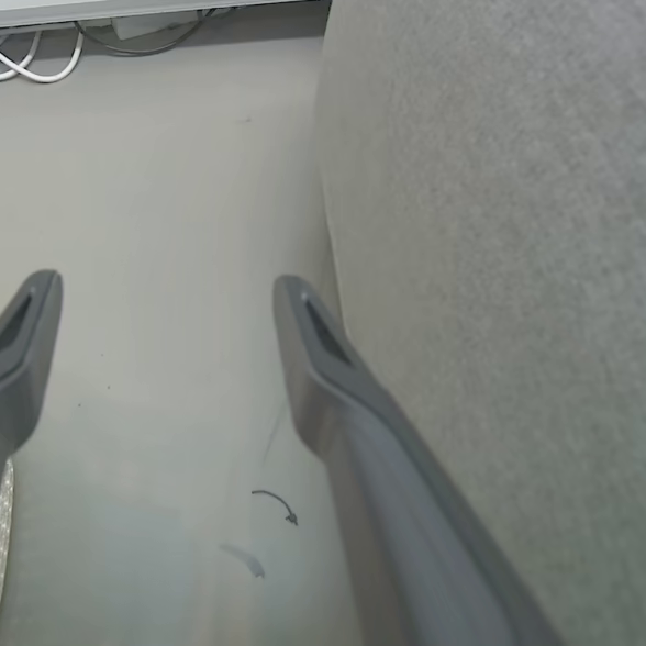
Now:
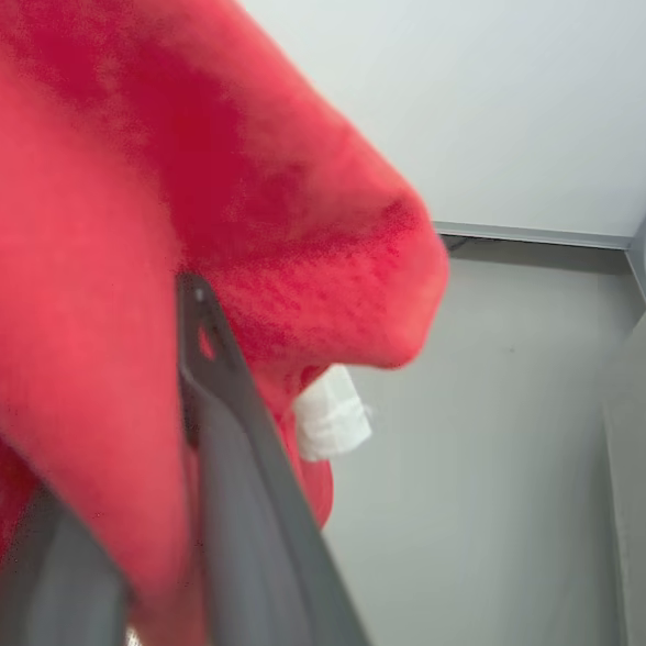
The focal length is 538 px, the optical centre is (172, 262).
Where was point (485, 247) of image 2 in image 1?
[221, 29]
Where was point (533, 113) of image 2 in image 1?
out of view
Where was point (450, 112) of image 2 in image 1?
out of view
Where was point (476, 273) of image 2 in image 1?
[213, 54]
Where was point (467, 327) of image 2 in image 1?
[206, 107]
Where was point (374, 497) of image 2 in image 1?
[116, 292]
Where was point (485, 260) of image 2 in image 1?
[222, 41]
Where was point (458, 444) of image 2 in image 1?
[201, 218]
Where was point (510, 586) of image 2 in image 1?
[259, 338]
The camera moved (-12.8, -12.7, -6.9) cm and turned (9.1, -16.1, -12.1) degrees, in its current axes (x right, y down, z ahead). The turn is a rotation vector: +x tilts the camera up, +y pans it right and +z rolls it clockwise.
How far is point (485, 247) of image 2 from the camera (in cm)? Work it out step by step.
Match in image 1: (221, 29)
Lens distortion: small
Without the rotation = (221, 29) rotated by (-9.1, 16.1, 12.1) degrees = (415, 142)
Parallax in y = 142 - 247 = -105 px
Pixels from centre = 142 - 262 = -120 px
Depth = (focal length * move down - pixels from centre * move ahead) / parallax = (538 * (-12.7) - (-120) * (-6.9)) / (-105) = (-6832.6 - 828) / (-105) = -7660.6 / (-105) = 73.0 cm
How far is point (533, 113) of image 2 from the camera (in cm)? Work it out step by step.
Match in image 1: out of view, so can't triangulate
Estimated depth ~ 54.1 cm
